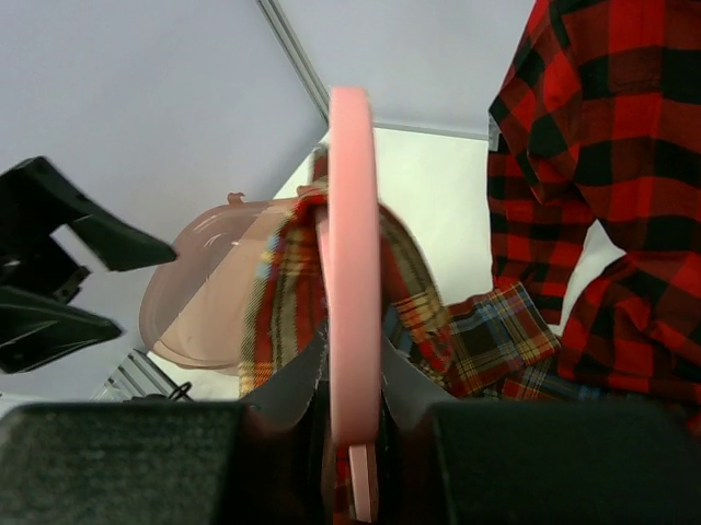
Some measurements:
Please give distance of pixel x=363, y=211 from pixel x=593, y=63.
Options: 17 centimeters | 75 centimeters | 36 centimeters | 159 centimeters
36 centimeters
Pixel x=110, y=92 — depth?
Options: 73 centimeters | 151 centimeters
73 centimeters
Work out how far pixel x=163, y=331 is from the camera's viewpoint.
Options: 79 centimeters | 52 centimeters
79 centimeters
